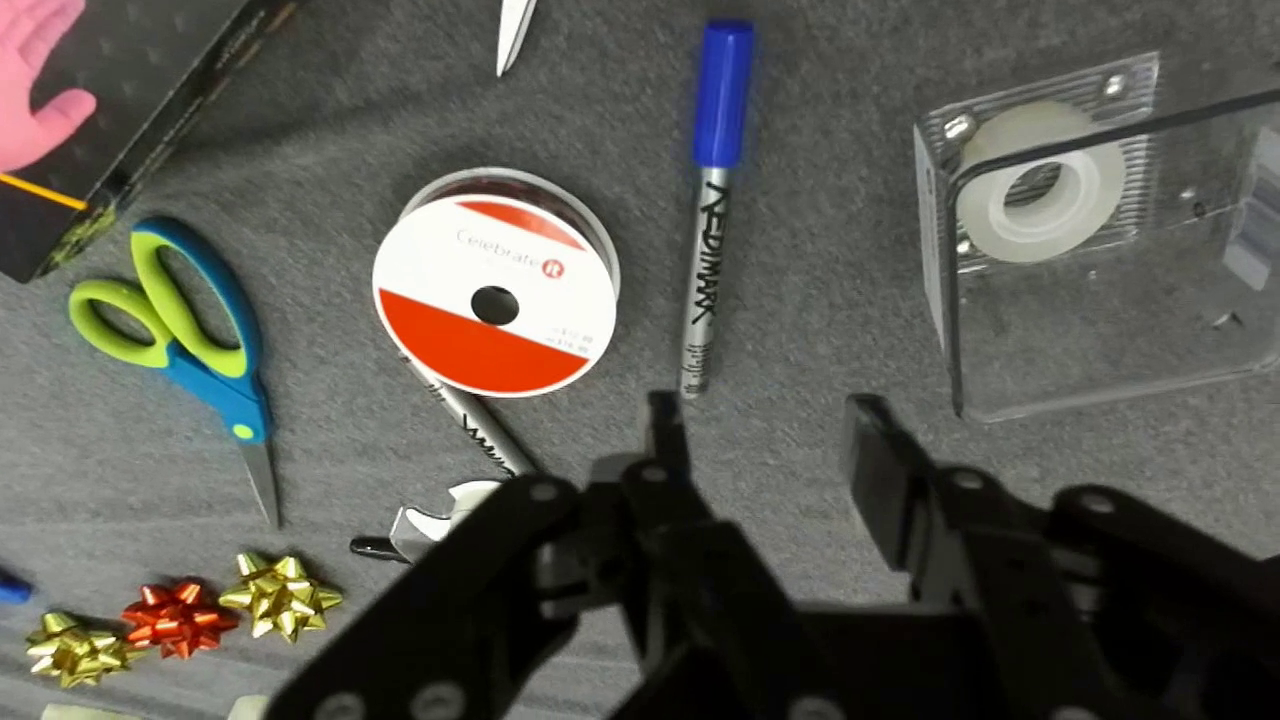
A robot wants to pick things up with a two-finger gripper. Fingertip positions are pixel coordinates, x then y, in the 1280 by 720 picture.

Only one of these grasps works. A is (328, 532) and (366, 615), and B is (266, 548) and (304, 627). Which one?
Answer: B

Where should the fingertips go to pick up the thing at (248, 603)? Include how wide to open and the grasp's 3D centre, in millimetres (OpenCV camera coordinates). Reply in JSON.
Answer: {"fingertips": [[210, 572], [354, 610]], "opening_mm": 90, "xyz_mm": [-227, 146, 469]}

